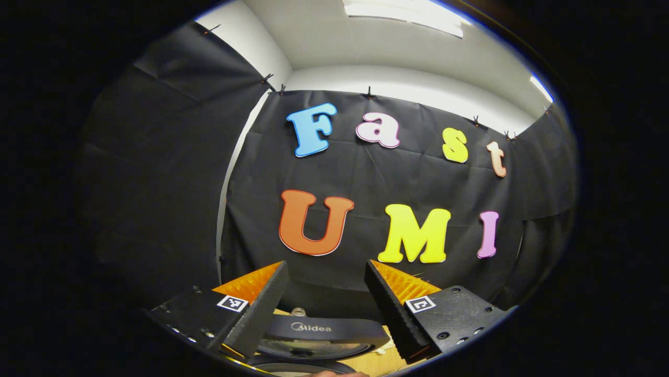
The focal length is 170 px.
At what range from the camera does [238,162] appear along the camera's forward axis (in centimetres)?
68.8

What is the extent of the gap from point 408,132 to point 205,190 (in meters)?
0.983

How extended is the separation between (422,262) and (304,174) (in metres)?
0.657

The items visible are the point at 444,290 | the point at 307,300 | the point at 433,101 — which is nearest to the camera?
the point at 444,290

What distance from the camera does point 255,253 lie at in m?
0.593

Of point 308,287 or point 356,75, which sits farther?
point 356,75

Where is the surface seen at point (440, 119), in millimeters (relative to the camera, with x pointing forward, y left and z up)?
(724, -603, 466)

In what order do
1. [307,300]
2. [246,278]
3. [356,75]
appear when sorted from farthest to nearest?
1. [356,75]
2. [307,300]
3. [246,278]

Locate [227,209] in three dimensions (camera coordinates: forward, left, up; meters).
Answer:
(0.635, 0.477, -0.090)

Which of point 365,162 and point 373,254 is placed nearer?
point 373,254

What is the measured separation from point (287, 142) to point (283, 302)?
81.4cm

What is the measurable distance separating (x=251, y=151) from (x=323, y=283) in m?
0.733

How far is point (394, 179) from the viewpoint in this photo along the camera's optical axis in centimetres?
67.4

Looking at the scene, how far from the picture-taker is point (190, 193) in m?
0.479

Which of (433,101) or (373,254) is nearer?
(373,254)

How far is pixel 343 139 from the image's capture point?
72.1 cm

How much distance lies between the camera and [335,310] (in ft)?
1.738

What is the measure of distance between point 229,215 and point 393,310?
2.470 feet

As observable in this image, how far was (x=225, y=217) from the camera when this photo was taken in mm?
630

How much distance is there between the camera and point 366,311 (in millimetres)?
526

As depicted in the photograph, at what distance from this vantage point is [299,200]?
65.3cm

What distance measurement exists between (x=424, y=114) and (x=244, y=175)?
98.8cm

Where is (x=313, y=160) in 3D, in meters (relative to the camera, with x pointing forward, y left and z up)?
(0.700, 0.089, 0.150)
